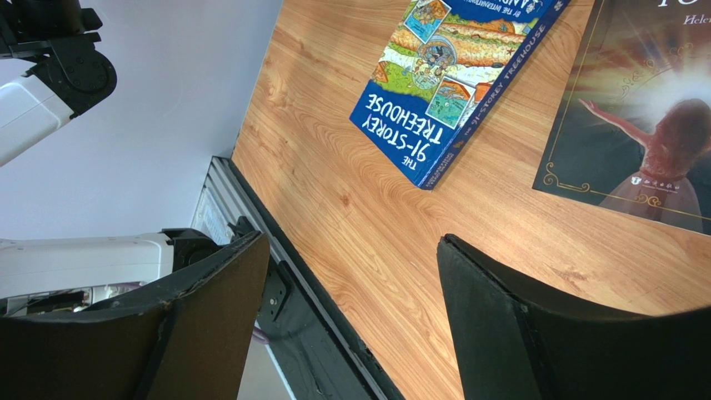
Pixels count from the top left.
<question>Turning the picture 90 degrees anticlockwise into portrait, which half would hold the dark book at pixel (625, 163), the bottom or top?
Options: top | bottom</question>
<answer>top</answer>
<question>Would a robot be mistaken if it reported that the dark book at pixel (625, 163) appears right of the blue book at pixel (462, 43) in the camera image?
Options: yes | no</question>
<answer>no</answer>
